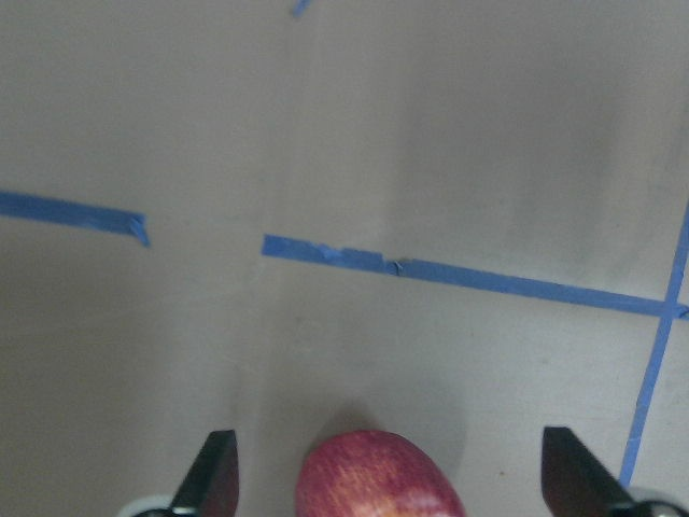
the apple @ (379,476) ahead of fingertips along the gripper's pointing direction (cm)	5.2
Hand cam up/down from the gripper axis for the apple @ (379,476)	down
